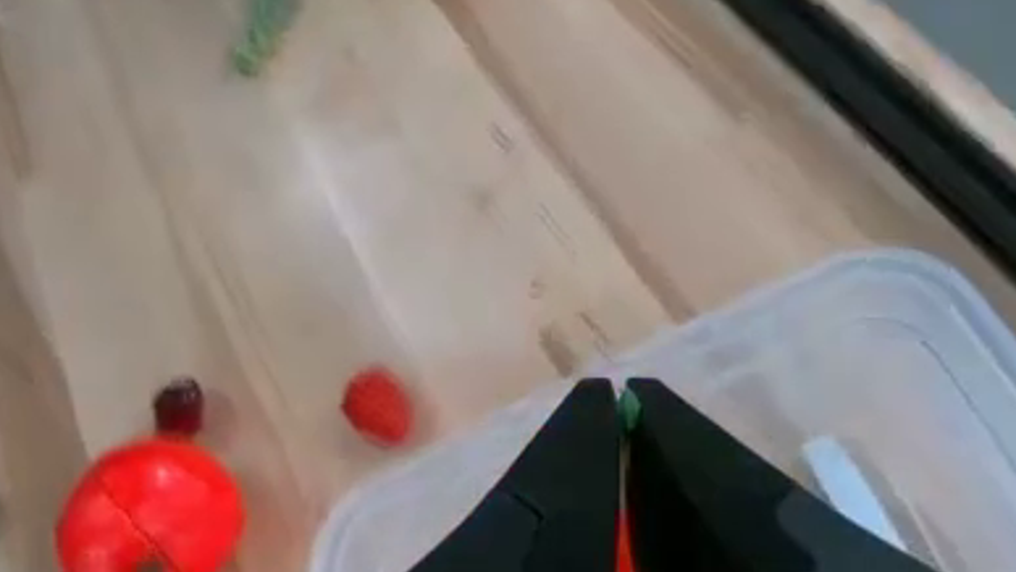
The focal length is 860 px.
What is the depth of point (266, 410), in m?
0.33
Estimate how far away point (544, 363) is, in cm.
31.3
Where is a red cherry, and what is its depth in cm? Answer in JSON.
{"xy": [376, 397], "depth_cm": 30.2}
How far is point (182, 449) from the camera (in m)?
0.29
